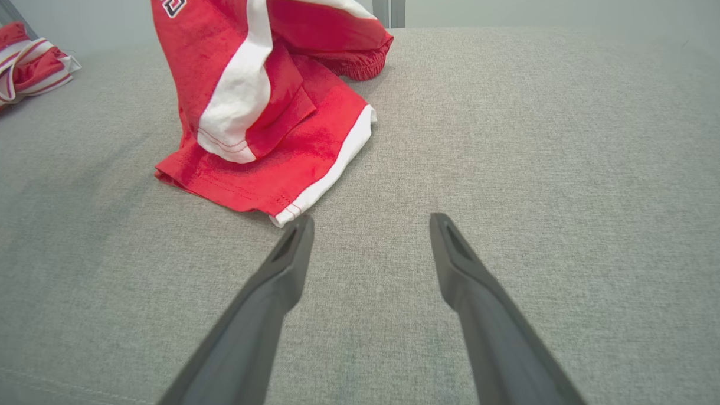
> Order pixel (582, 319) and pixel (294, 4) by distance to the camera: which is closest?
pixel (582, 319)
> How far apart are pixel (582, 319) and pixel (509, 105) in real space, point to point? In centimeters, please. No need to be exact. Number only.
18
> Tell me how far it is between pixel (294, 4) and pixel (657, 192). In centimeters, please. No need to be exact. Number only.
29
